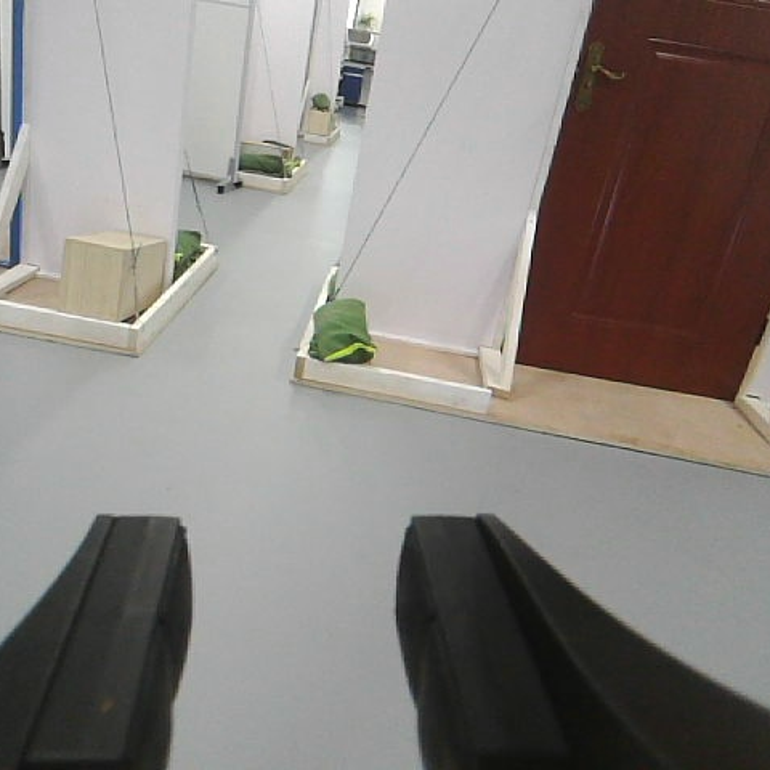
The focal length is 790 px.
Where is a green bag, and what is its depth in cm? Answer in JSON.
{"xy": [344, 332], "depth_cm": 258.3}
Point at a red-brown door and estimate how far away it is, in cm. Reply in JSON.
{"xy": [698, 193], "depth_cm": 273.5}
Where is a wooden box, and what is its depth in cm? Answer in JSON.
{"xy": [113, 273], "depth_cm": 266.0}
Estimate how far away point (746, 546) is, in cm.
207.2
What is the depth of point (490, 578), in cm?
10.0
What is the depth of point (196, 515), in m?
1.825
